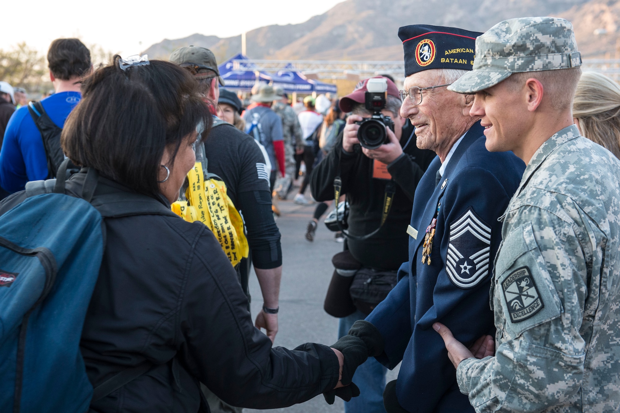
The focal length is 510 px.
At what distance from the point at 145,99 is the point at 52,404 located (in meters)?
0.74

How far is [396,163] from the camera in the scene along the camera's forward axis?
8.14ft

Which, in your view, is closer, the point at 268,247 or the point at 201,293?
the point at 201,293

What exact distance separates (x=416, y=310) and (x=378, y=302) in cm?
94

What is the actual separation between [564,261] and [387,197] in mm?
1537

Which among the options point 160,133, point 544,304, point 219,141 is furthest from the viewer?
point 219,141

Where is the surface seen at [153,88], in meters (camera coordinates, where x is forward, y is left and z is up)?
(1.34, 0.41, 0.31)

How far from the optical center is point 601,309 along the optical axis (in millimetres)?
1175

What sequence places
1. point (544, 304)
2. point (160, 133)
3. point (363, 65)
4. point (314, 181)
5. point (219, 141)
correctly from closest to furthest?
point (544, 304) < point (160, 133) < point (219, 141) < point (314, 181) < point (363, 65)

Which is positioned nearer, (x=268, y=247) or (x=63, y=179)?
(x=63, y=179)

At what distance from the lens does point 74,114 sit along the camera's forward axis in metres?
1.32

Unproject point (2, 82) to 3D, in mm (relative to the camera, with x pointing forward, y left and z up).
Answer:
(5977, 3568, 1436)

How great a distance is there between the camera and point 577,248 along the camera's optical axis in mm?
1123

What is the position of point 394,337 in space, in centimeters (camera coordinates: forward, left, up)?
(198, -32, -50)

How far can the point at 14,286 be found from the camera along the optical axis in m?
1.09

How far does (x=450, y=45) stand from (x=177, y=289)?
1283 millimetres

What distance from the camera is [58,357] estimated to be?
3.61 ft

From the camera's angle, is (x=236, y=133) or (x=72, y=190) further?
(x=236, y=133)

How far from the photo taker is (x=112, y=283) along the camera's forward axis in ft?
3.96

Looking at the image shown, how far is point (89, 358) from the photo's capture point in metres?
1.20

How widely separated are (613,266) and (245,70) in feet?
54.6

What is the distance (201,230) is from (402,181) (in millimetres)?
1378

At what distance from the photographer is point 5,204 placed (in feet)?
4.36
